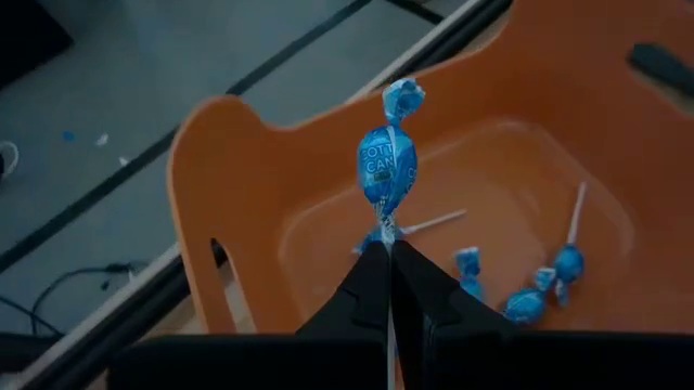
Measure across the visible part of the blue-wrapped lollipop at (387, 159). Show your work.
True size: about 1.8 cm
Edges: (357, 157), (416, 162)
Apparent size = sqrt((416 - 357)^2 + (162 - 157)^2) = 59 px
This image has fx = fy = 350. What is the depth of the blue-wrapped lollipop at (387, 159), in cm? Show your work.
Distance from the camera = focal length * true size / apparent size = 350 * 1.8 / 59 = 10.7 cm
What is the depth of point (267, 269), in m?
0.24
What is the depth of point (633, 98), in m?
0.22
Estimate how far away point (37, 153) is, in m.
1.40
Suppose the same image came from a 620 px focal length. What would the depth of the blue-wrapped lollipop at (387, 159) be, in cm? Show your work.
Distance from the camera = focal length * true size / apparent size = 620 * 1.8 / 59 = 18.9 cm
